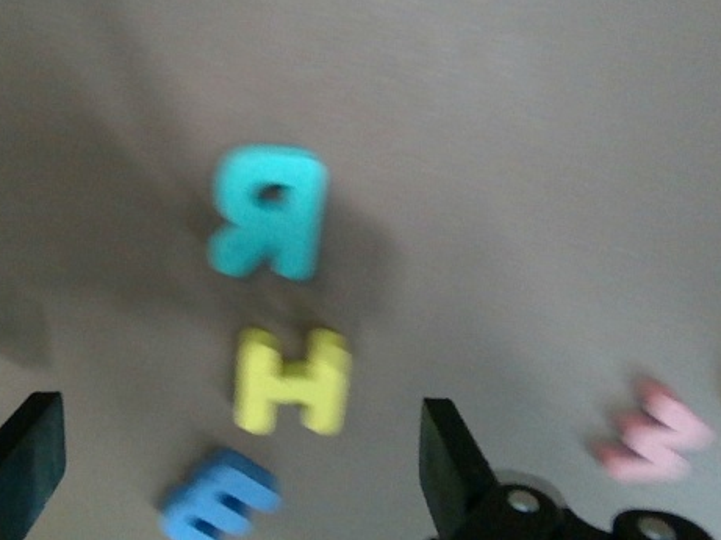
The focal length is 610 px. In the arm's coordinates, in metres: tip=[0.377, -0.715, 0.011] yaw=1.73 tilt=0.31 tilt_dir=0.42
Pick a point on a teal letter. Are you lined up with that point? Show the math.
Teal letter: at (268, 187)
Spot straight below the gripper: (242, 397)
Offset right in the picture: about 0.010 m
Offset up in the picture: about 0.062 m
Picture right, in the arm's axes = (cos(yaw), sin(yaw)) = (cos(1.73), sin(1.73)) = (-0.159, 0.987)
Picture up, in the arm's axes = (-sin(yaw), cos(yaw)) = (-0.987, -0.159)
Move = offset right * picture right + offset up * picture up = 0.010 * (-0.159, 0.987) + 0.062 * (-0.987, -0.159) = (-0.063, 0.000) m
Target = tip + move = (0.377, -0.715) + (-0.063, 0.000) = (0.314, -0.715) m
Distance to move = sqrt((-0.063)^2 + 0.000^2) = 0.063 m
Lined up (within 0.02 m)? 0.063 >= 0.02, so no
